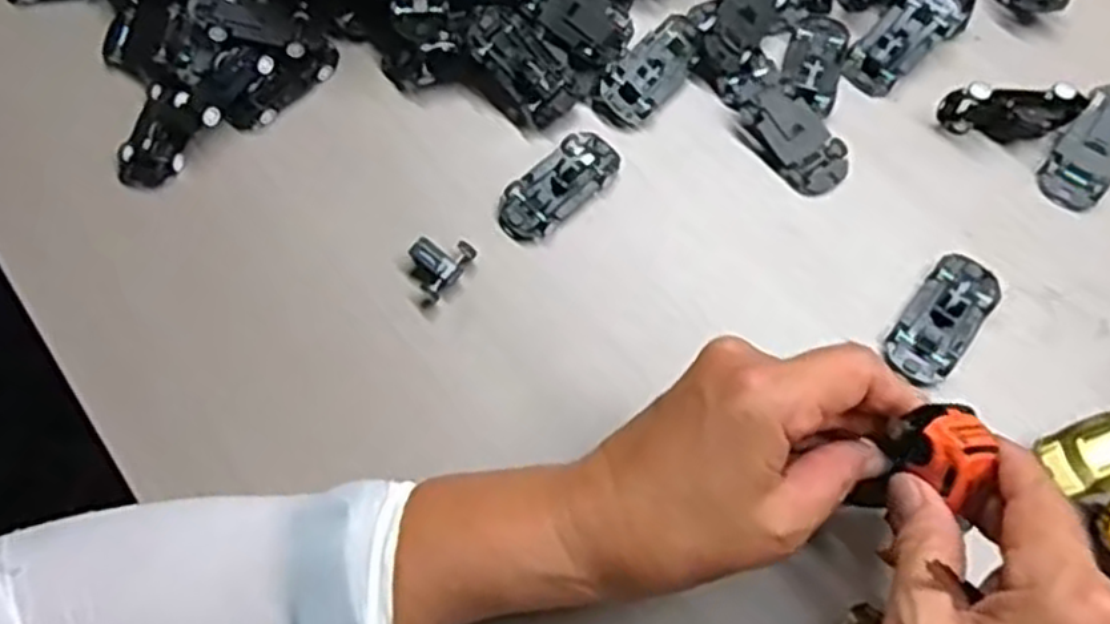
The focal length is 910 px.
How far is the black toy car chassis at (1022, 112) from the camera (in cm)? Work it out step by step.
Endpoints: (935, 112), (1078, 115)
True size ≈ 7.1 cm
Size in pixels = sqrt((1078 - 935)^2 + (115 - 112)^2) = 143 px
Depth = focal length * true size / size in pixels = 910 * 7.1 / 143 = 45.2 cm
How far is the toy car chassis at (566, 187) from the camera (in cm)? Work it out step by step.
Endpoints: (503, 232), (608, 142)
True size ≈ 6.8 cm
Size in pixels = sqrt((608 - 503)^2 + (232 - 142)^2) = 138 px
Depth = focal length * true size / size in pixels = 910 * 6.8 / 138 = 44.8 cm
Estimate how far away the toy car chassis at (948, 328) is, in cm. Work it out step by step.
Endpoints: (979, 262), (902, 377)
True size ≈ 6.3 cm
Size in pixels = sqrt((979 - 902)^2 + (377 - 262)^2) = 138 px
Depth = focal length * true size / size in pixels = 910 * 6.3 / 138 = 41.5 cm
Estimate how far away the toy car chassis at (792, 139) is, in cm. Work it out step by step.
Endpoints: (747, 85), (846, 177)
True size ≈ 6.8 cm
Size in pixels = sqrt((846 - 747)^2 + (177 - 85)^2) = 135 px
Depth = focal length * true size / size in pixels = 910 * 6.8 / 135 = 45.8 cm
